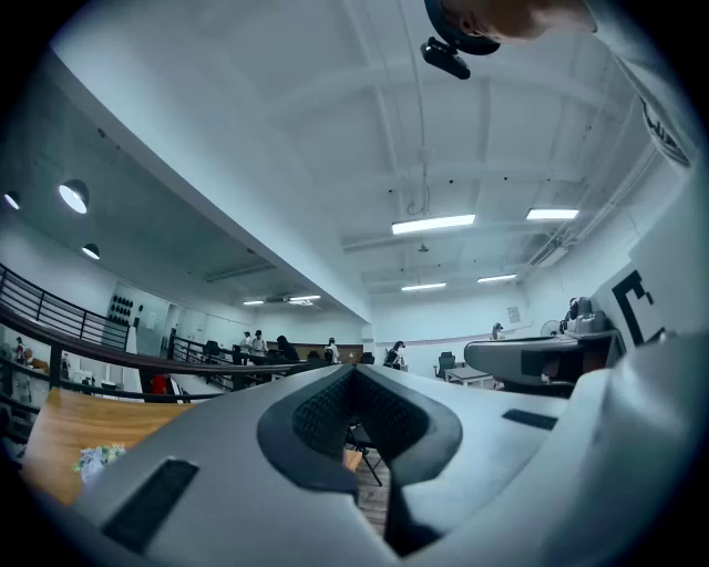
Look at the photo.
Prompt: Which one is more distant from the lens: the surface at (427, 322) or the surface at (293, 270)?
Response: The more distant is the surface at (427, 322).

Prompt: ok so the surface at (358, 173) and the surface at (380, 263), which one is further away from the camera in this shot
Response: I think the surface at (380, 263).

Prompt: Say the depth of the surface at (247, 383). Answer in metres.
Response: Roughly 2.84m.

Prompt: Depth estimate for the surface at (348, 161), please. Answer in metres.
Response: Close to 2.07m.

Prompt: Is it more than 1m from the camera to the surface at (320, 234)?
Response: Yes

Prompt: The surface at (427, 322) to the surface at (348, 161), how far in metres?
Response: Just about 4.49m.

